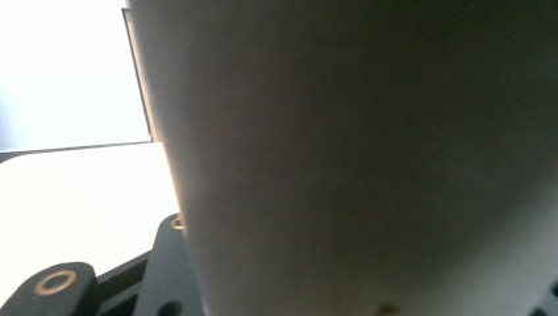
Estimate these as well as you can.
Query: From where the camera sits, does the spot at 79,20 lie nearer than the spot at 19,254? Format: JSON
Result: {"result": false}
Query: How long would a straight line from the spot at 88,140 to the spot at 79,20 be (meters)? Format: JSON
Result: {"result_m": 0.6}
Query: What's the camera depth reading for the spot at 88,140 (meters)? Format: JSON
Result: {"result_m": 1.4}
